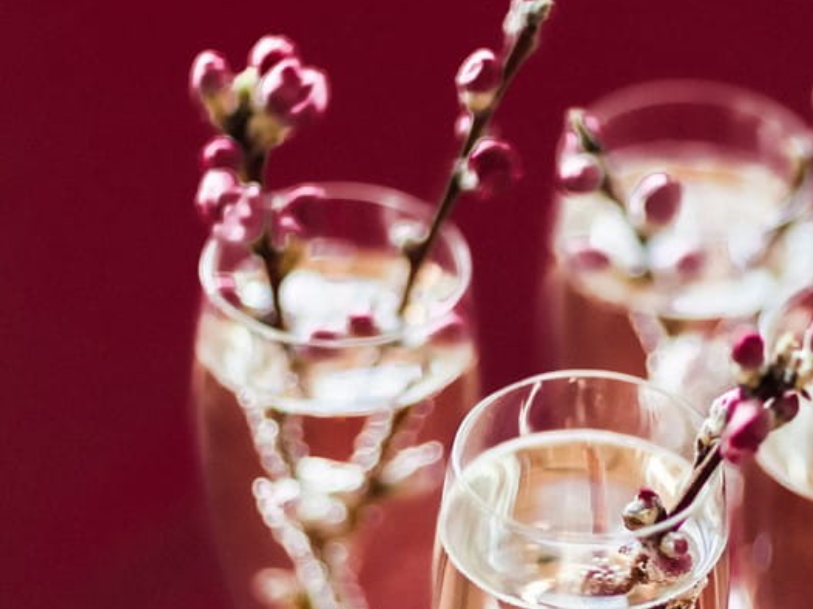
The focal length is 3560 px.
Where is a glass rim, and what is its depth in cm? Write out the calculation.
Position in the image: (346, 338)
Endpoints: (202, 292), (469, 248)
Size in the image = √((469 − 202)² + (292 − 248)²) = 271 px
Real size ≈ 5.1 cm
Distance = focal length × real size ÷ size in the image = 3560 × 5.1 ÷ 271 = 67.0 cm
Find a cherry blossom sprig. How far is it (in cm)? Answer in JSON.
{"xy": [657, 569], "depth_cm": 59.5}
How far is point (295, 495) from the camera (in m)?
0.662
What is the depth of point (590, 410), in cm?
63.6
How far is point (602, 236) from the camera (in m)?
0.737
